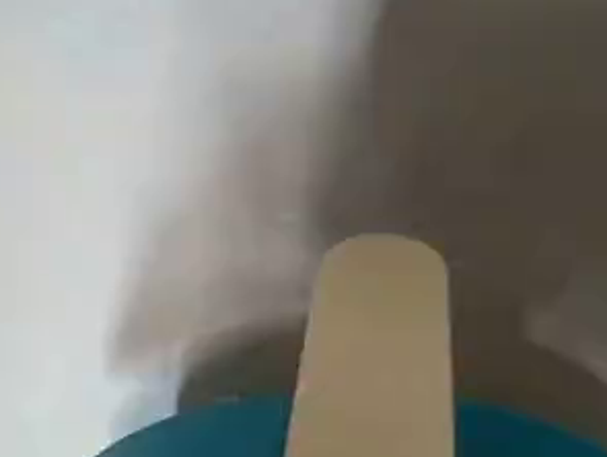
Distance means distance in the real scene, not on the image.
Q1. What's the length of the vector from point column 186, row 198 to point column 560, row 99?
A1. 10.6 centimeters

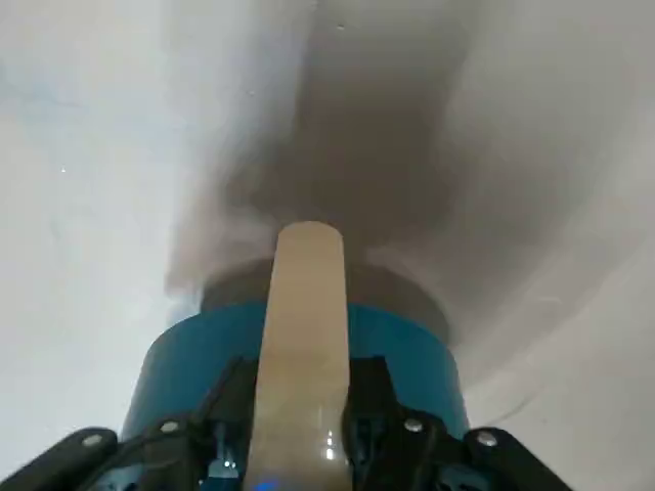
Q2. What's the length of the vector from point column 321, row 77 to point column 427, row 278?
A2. 14.6 centimeters

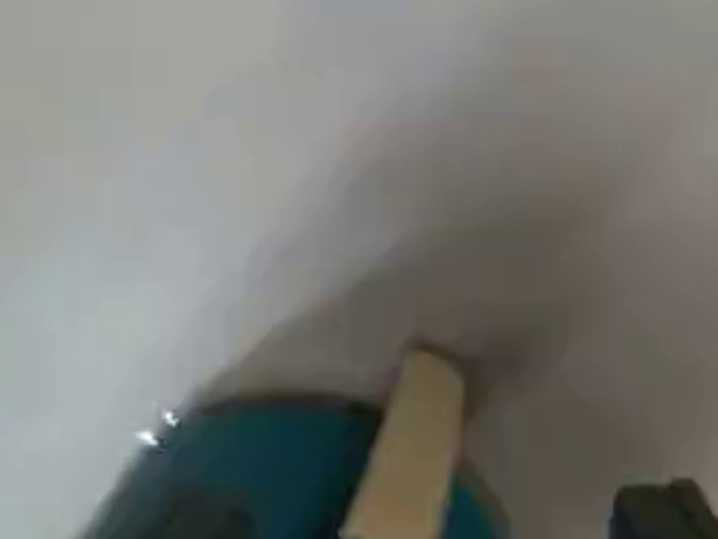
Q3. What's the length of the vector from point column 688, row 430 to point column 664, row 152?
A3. 15.0 centimeters

